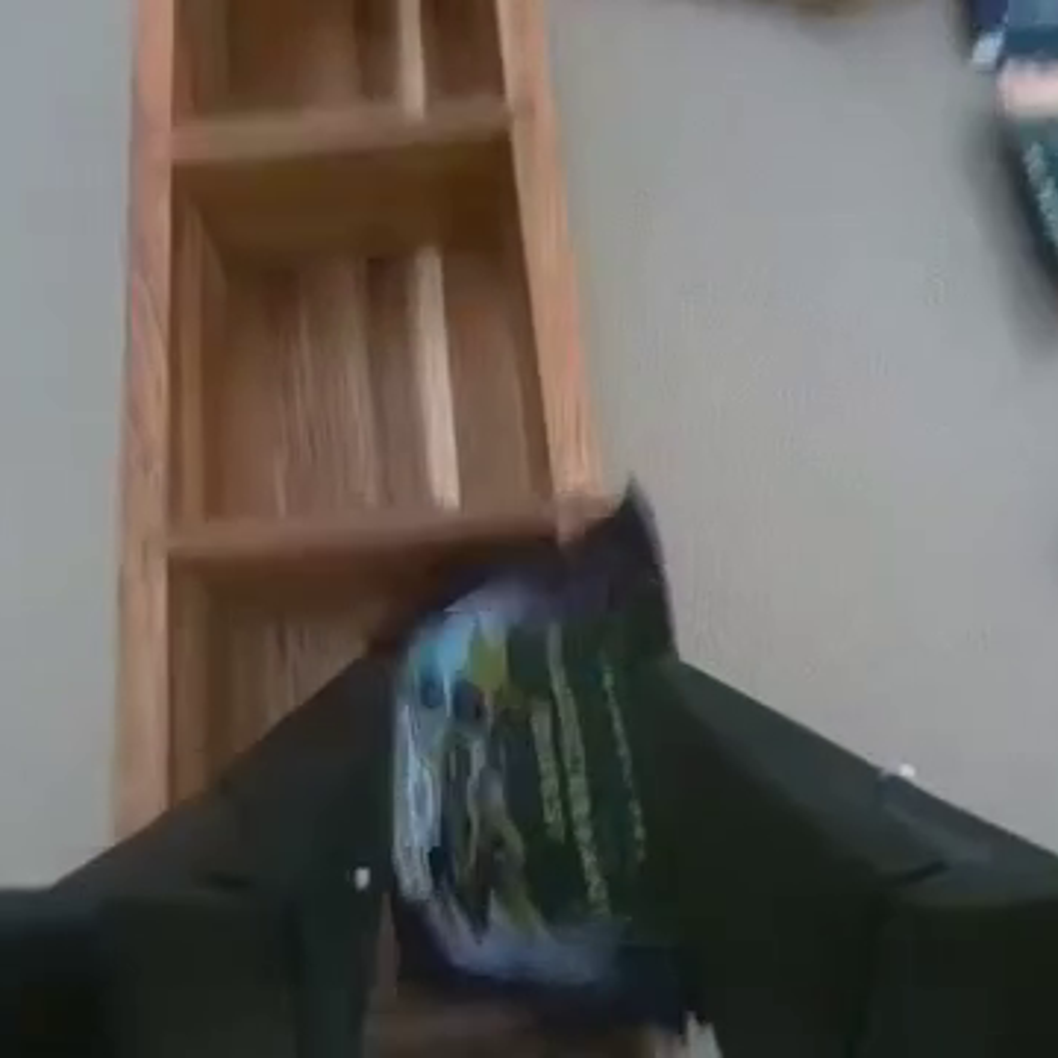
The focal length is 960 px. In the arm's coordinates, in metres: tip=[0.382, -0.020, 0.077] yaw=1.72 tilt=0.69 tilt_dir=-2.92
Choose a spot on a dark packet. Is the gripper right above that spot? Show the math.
Dark packet: pixel (530, 768)
Going straight down, the gripper lands at: (521, 724)
Error right in the picture: about 0.001 m
Error up in the picture: about -0.006 m
Picture right, in the arm's axes = (cos(yaw), sin(yaw)) = (cos(1.72), sin(1.72)) = (-0.149, 0.989)
Picture up, in the arm's axes = (-sin(yaw), cos(yaw)) = (-0.989, -0.149)
Move = error right * picture right + error up * picture up = 0.001 * (-0.149, 0.989) + (-0.006) * (-0.989, -0.149) = (0.006, 0.002) m
Target = tip + move = (0.382, -0.020) + (0.006, 0.002) = (0.388, -0.018) m
Distance to move = sqrt(0.006^2 + 0.002^2) = 0.006 m
Lined up (within 0.02 m)? 0.006 < 0.02, so yes
